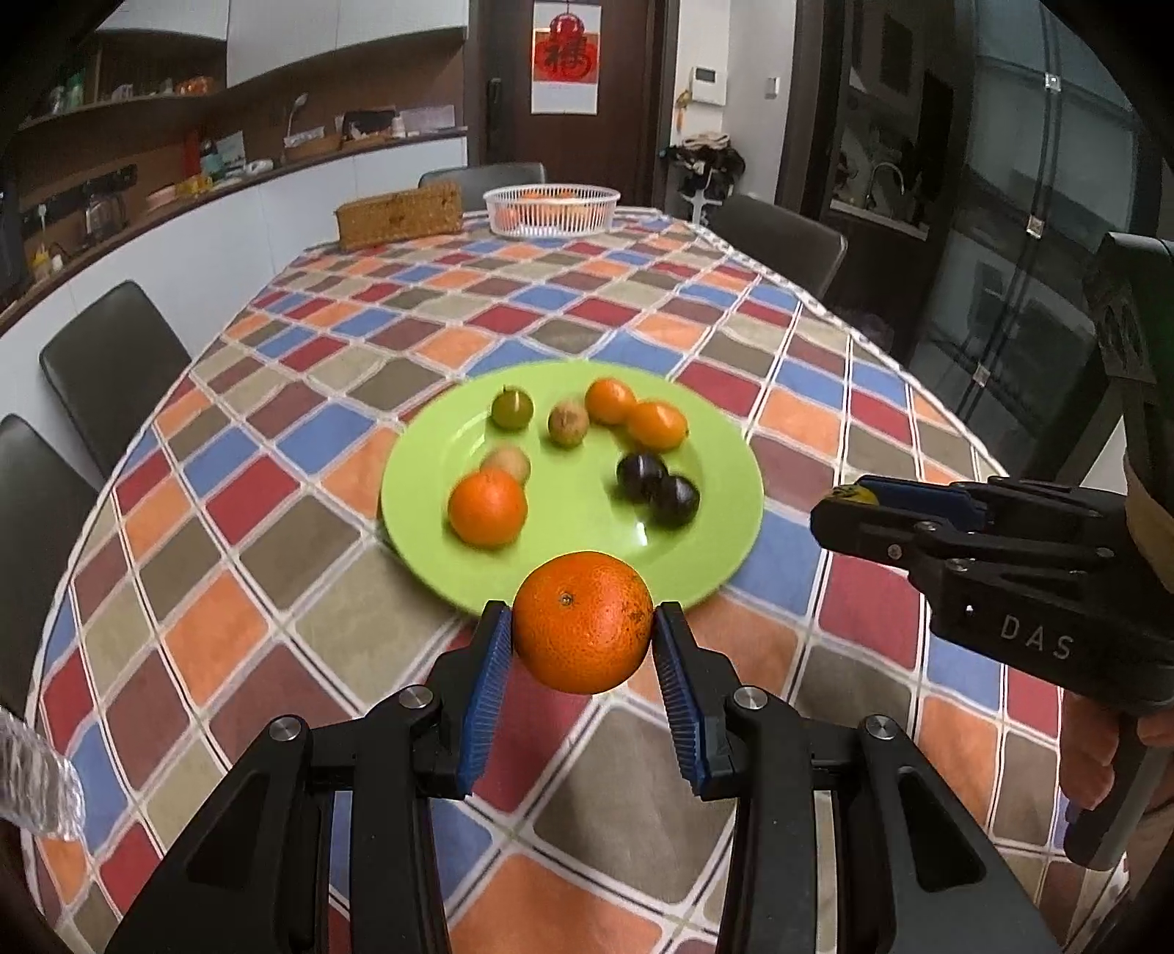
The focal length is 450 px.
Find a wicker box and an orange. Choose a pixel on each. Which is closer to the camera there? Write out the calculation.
Wicker box: at (430, 210), depth ≈ 70.2 cm
Orange: at (585, 607), depth ≈ 10.8 cm
Depths: 10.8 < 70.2
Closer to the camera: orange
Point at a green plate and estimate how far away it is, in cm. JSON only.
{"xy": [577, 511], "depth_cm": 24.8}
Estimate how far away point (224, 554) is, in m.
0.218
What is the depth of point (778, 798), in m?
0.049
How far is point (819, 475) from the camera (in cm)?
28.6
